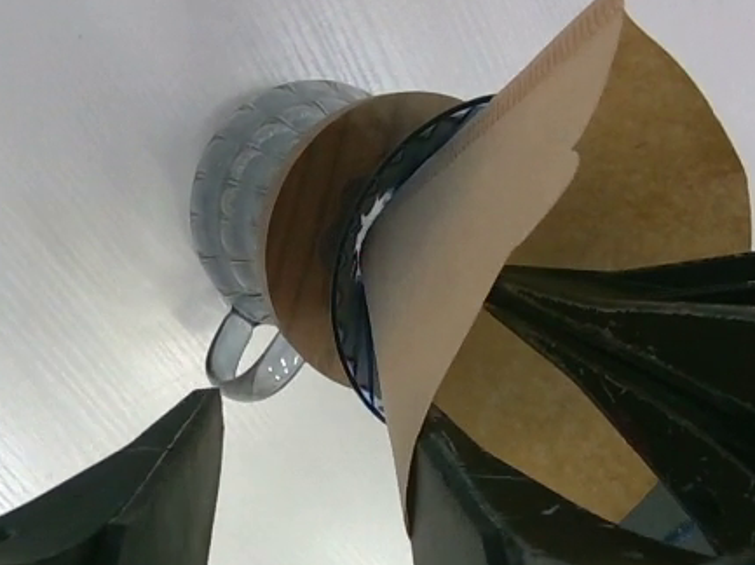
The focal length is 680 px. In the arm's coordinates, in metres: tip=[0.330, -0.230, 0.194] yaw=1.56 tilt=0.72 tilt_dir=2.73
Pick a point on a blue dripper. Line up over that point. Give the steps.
Blue dripper: at (346, 300)
Going straight down, the gripper lands at: (189, 290)
Error right in the picture ≈ 0.018 m
Error up in the picture ≈ 0.020 m
Picture right, in the arm's axes = (cos(yaw), sin(yaw)) = (cos(1.56), sin(1.56)) = (0.011, 1.000)
Picture up, in the arm's axes = (-sin(yaw), cos(yaw)) = (-1.000, 0.011)
Move = error right × picture right + error up × picture up = 0.018 × (0.011, 1.000) + 0.020 × (-1.000, 0.011) = (-0.020, 0.018) m
Goal = tip + move = (0.330, -0.230) + (-0.020, 0.018) = (0.310, -0.212) m
Length of the move = √((-0.020)² + 0.018²) = 0.027 m
Lined up already (within 0.02 m)? 0.027 ≥ 0.02, so no
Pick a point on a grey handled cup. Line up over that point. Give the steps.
Grey handled cup: at (243, 204)
Going straight down, the gripper lands at: (189, 290)
Error right in the picture ≈ 0.015 m
Error up in the picture ≈ 0.040 m
Picture right, in the arm's axes = (cos(yaw), sin(yaw)) = (cos(1.56), sin(1.56)) = (0.011, 1.000)
Picture up, in the arm's axes = (-sin(yaw), cos(yaw)) = (-1.000, 0.011)
Move = error right × picture right + error up × picture up = 0.015 × (0.011, 1.000) + 0.040 × (-1.000, 0.011) = (-0.040, 0.015) m
Goal = tip + move = (0.330, -0.230) + (-0.040, 0.015) = (0.290, -0.215) m
Length of the move = √((-0.040)² + 0.015²) = 0.043 m
Lined up already (within 0.02 m)? 0.043 ≥ 0.02, so no
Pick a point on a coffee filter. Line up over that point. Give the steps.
Coffee filter: at (626, 170)
Going straight down, the gripper lands at: (189, 290)
Error right in the picture ≈ 0.091 m
Error up in the picture ≈ 0.052 m
Picture right, in the arm's axes = (cos(yaw), sin(yaw)) = (cos(1.56), sin(1.56)) = (0.011, 1.000)
Picture up, in the arm's axes = (-sin(yaw), cos(yaw)) = (-1.000, 0.011)
Move = error right × picture right + error up × picture up = 0.091 × (0.011, 1.000) + 0.052 × (-1.000, 0.011) = (-0.051, 0.092) m
Goal = tip + move = (0.330, -0.230) + (-0.051, 0.092) = (0.279, -0.138) m
Length of the move = √((-0.051)² + 0.092²) = 0.105 m
Lined up already (within 0.02 m)? 0.105 ≥ 0.02, so no
